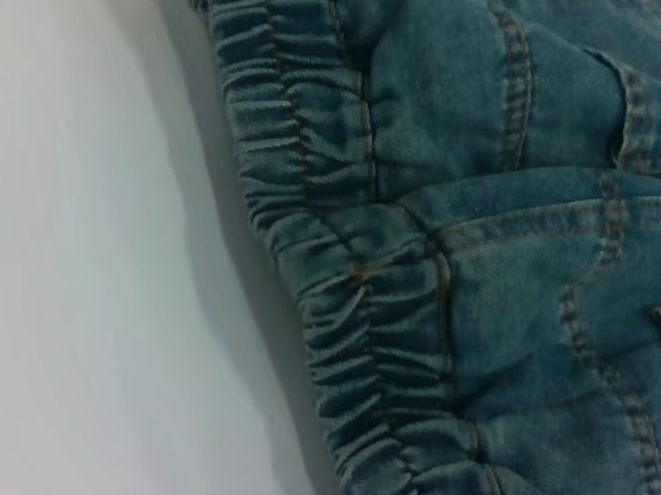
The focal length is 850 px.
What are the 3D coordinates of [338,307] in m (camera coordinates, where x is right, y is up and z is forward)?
(0.002, -0.017, 0.242)

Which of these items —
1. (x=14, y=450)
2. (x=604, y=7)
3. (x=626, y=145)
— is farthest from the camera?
(x=604, y=7)

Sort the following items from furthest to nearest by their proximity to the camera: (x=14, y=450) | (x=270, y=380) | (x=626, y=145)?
(x=626, y=145) → (x=270, y=380) → (x=14, y=450)

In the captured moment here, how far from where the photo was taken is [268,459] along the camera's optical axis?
0.232 metres

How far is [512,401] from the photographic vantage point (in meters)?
0.258

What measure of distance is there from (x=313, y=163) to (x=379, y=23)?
5.5 centimetres

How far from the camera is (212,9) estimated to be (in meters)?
0.262

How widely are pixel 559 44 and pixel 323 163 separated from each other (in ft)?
0.317

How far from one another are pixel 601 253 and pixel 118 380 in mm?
163

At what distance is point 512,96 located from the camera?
0.287 m

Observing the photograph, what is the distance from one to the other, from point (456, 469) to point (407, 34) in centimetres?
13.5

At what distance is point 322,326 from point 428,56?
9.6 centimetres

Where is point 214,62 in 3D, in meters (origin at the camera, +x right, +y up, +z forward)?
(-0.038, 0.060, 0.276)

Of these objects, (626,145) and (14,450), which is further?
(626,145)

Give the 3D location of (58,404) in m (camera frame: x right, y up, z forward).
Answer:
(-0.068, -0.039, 0.211)

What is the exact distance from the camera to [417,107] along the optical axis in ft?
0.894

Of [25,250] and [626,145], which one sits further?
[626,145]

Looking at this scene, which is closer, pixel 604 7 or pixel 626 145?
pixel 626 145

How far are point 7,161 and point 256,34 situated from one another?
0.278ft

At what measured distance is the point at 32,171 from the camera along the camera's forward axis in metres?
0.233

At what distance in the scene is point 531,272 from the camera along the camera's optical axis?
0.271 meters

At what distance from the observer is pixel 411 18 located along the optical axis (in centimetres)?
27.8

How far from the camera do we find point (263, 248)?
25.7 centimetres
